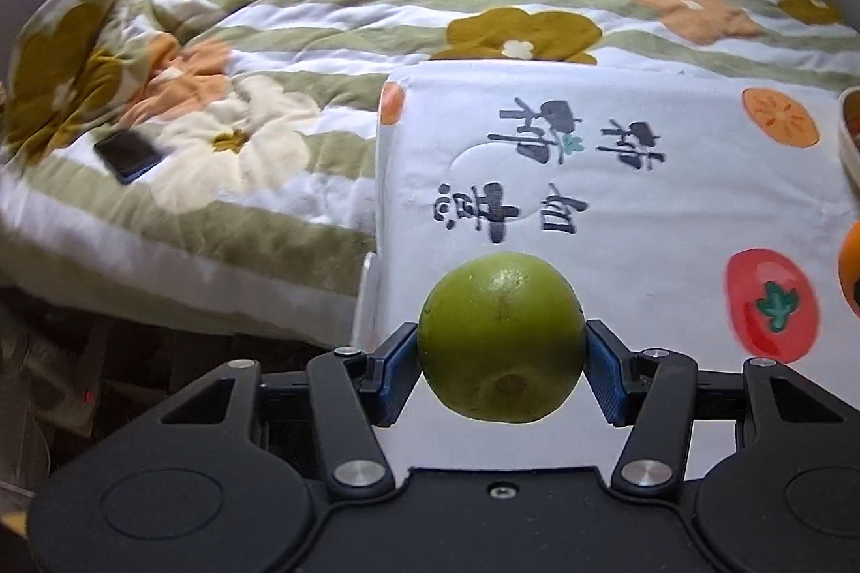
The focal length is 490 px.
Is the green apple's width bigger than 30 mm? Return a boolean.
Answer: true
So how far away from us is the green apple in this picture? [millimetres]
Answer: roughly 119 mm
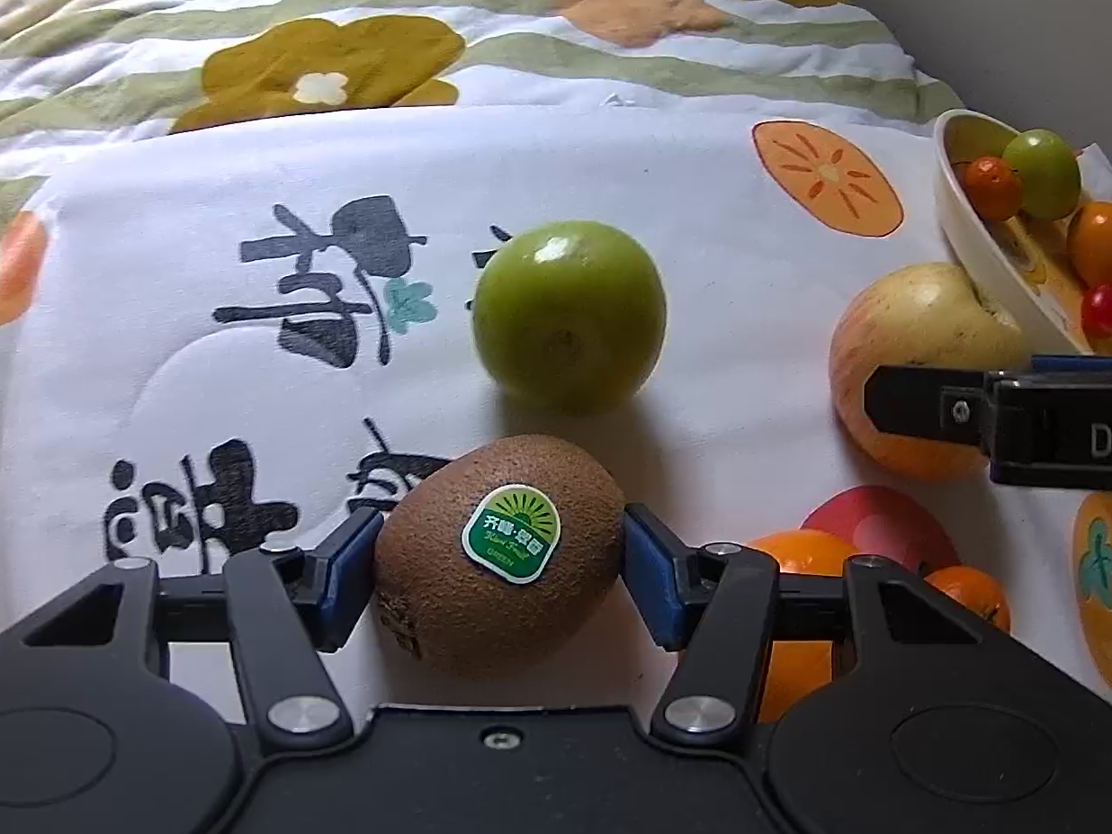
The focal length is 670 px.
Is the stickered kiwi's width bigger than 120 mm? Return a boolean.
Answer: false
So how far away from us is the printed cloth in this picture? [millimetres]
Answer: roughly 208 mm
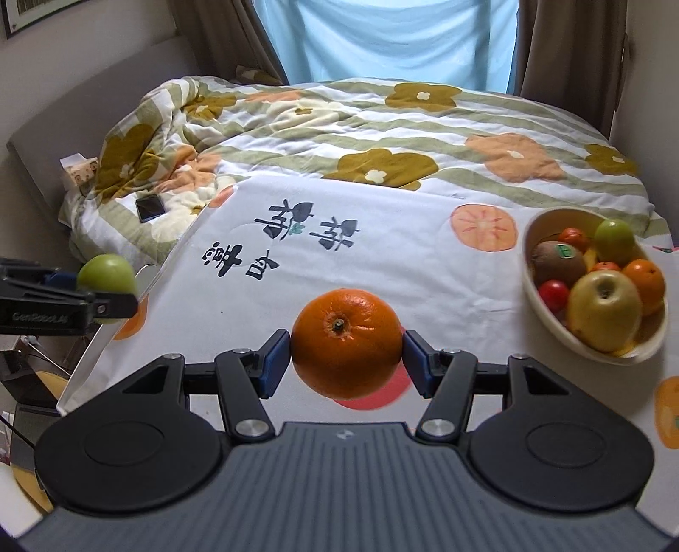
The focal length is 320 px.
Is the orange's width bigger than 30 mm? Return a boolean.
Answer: true
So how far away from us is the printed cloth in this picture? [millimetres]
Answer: roughly 298 mm
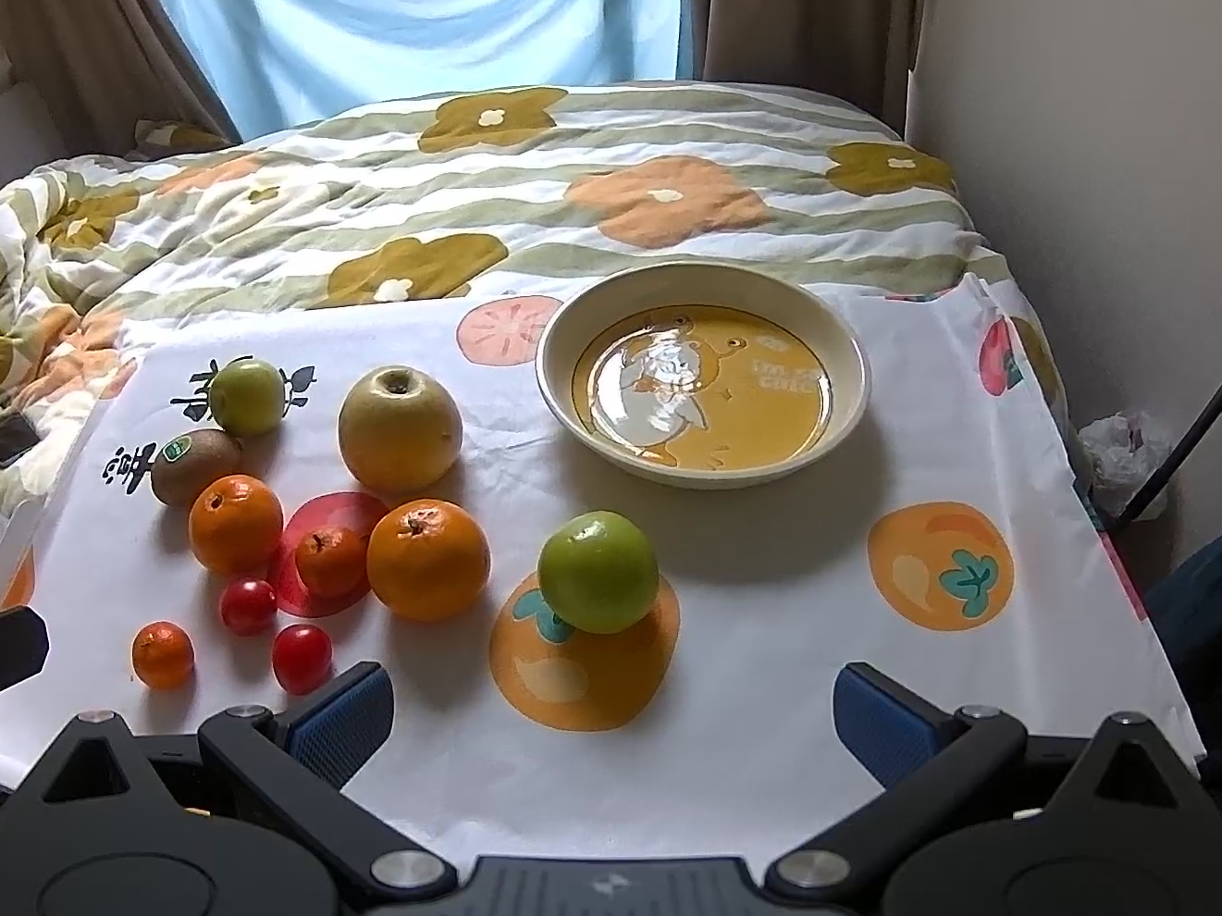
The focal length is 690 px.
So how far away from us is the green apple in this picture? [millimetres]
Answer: roughly 297 mm
